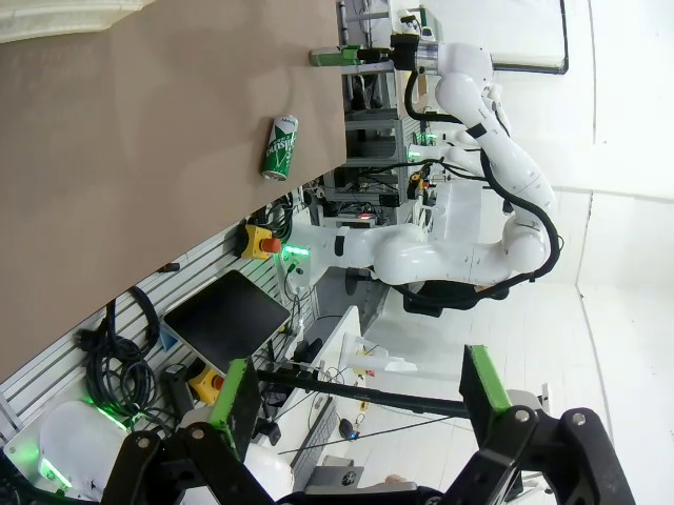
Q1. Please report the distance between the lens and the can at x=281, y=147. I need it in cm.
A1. It's about 73.1 cm away.

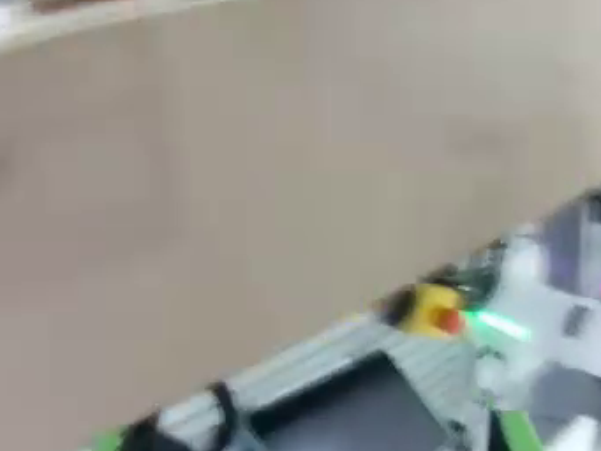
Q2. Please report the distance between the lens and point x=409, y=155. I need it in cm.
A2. It's about 69.1 cm away.

